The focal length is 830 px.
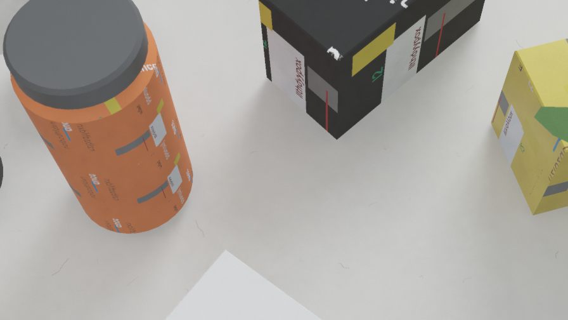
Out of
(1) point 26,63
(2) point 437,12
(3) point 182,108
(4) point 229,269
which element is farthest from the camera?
(3) point 182,108

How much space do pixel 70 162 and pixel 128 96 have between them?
0.187 feet

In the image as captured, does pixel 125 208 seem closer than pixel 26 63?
No

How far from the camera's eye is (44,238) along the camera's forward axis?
1.583 ft

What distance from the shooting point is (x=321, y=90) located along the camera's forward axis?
0.475 metres

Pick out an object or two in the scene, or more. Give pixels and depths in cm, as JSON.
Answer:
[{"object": "jar", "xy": [101, 108], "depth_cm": 36.9}]

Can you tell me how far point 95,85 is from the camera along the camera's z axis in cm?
35.6

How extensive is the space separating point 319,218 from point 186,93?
0.397ft

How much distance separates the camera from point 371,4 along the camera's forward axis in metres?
0.450

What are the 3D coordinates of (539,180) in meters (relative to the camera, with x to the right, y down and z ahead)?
(0.139, 0.011, 0.452)

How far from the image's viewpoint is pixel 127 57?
361 millimetres

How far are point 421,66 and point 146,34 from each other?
20.9 cm

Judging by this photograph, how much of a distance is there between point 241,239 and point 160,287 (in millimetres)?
53

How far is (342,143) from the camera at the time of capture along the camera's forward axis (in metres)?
0.504

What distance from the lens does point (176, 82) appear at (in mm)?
532

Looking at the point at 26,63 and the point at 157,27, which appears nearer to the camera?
the point at 26,63

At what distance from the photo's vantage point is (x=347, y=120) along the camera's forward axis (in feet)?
1.630

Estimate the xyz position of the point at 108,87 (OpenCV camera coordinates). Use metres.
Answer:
(-0.076, -0.031, 0.359)
